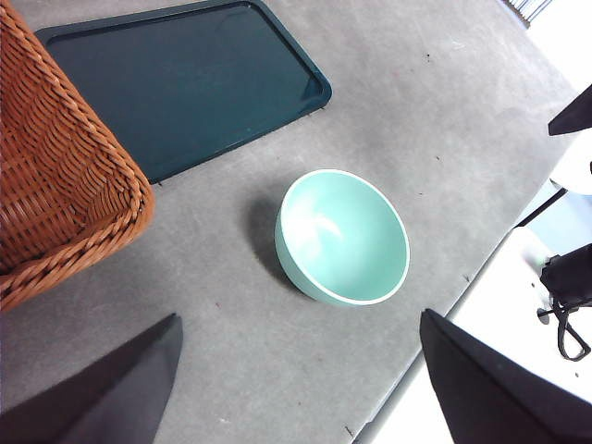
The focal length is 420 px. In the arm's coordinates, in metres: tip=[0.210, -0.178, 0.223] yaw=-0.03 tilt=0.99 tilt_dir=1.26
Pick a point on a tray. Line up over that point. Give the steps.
Tray: pixel (177, 83)
Where the gripper would land: (188, 421)
Error right in the image ≈ -0.055 m
Error up in the image ≈ 0.283 m
Image right, in the arm's axes = (cos(yaw), sin(yaw)) = (cos(-0.03), sin(-0.03)) = (1.000, -0.030)
Image up, in the arm's axes = (-sin(yaw), cos(yaw)) = (0.030, 1.000)
Move = error right * image right + error up * image up = -0.055 * (1.000, -0.030) + 0.283 * (0.030, 1.000) = (-0.047, 0.285) m
New position = tip + move = (0.210, -0.178) + (-0.047, 0.285) = (0.163, 0.107) m
Length of the move = sqrt((-0.047)^2 + 0.285^2) = 0.289 m
Lined up before moving (within 0.02 m)? 0.289 >= 0.02, so no
